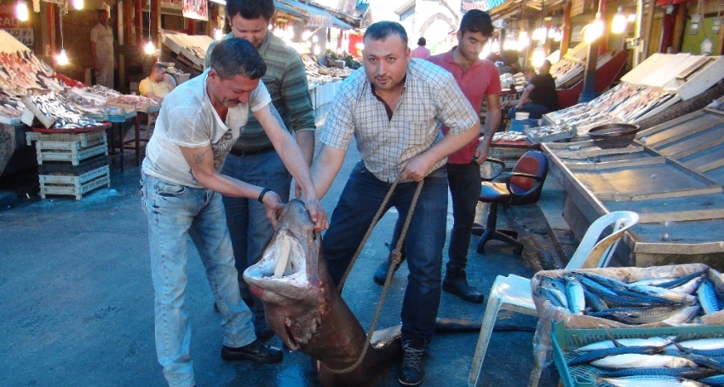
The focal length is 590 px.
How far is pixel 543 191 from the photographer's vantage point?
826 centimetres

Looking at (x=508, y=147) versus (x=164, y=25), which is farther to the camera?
(x=164, y=25)

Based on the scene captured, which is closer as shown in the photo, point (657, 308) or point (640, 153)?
point (657, 308)

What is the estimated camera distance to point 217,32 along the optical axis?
57.0 feet

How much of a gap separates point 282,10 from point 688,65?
44.5 feet

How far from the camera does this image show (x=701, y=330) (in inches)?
93.6

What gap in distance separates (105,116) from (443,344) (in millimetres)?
6423

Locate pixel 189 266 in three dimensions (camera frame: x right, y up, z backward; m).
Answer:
(-1.57, -0.66, -5.35)

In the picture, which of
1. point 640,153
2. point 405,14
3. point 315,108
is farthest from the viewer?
point 405,14

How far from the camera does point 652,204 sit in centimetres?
436

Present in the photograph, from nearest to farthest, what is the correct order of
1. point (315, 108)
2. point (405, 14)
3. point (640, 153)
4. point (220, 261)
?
point (220, 261)
point (640, 153)
point (315, 108)
point (405, 14)

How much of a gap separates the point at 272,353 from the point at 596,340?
2088 millimetres

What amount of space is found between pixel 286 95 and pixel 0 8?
902 cm

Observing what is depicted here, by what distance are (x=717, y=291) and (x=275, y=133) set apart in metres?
2.33

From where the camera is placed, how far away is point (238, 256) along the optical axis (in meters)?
4.05

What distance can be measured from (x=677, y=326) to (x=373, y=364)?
172cm

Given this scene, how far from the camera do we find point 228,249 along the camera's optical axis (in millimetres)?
3508

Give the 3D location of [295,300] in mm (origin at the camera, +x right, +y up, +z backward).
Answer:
(-290, -464, -2545)

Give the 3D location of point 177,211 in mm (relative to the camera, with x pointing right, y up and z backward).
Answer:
(-990, -98, -3146)

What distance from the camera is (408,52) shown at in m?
3.38

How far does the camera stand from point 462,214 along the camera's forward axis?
4.81 m

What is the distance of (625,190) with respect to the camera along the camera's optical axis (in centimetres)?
470
